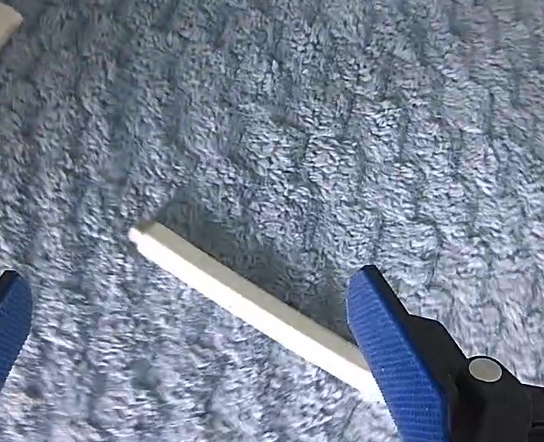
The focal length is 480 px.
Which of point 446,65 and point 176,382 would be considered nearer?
point 176,382

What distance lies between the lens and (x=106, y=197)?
19.1cm

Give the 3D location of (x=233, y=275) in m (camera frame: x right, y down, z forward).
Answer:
(-0.015, 0.021, 0.186)

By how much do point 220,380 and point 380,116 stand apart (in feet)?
0.42

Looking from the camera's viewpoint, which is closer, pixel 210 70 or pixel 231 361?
pixel 231 361

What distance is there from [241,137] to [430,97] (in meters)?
0.09

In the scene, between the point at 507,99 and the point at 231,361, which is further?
the point at 507,99

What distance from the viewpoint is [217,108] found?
201 millimetres

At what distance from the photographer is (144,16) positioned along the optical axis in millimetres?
209

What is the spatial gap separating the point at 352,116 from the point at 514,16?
11.9 centimetres

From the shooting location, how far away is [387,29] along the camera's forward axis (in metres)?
0.21

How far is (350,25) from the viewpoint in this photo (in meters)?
0.21

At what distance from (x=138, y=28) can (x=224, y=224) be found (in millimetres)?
104

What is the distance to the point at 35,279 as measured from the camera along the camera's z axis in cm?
18.2

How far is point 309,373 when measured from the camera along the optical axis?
0.596 ft

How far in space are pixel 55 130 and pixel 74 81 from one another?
0.084ft

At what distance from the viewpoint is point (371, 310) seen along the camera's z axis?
0.349ft

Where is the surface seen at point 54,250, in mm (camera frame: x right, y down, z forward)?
(-90, 14, 186)

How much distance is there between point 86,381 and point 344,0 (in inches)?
8.28

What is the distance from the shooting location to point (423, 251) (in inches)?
7.60

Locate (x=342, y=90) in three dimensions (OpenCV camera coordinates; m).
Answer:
(0.032, -0.057, 0.206)
